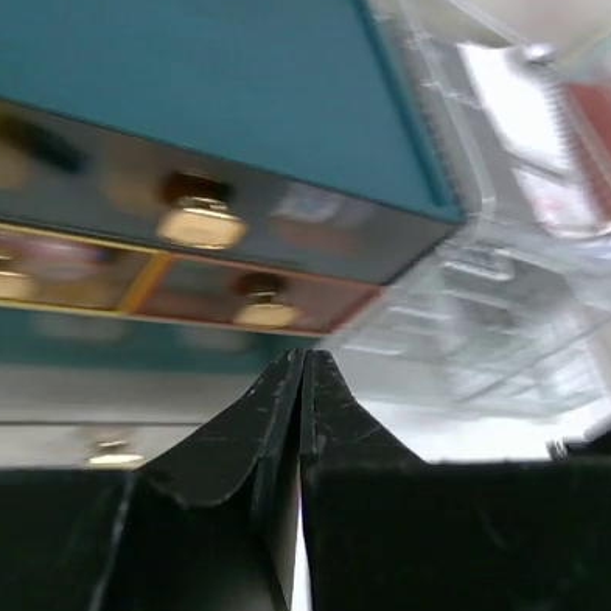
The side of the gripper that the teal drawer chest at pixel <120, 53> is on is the left.
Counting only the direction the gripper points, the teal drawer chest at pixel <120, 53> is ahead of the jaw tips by 19 cm.
